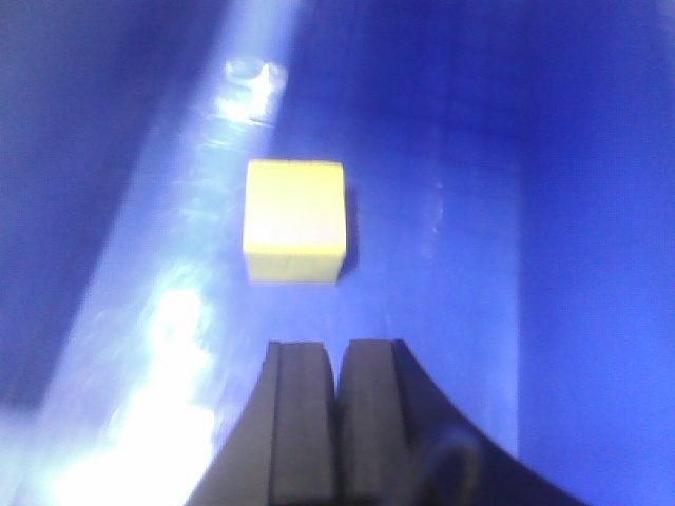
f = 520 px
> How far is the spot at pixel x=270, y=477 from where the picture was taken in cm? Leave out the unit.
7.2
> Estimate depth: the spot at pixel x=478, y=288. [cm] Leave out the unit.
36.2
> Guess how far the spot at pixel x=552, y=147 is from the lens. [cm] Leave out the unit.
37.3
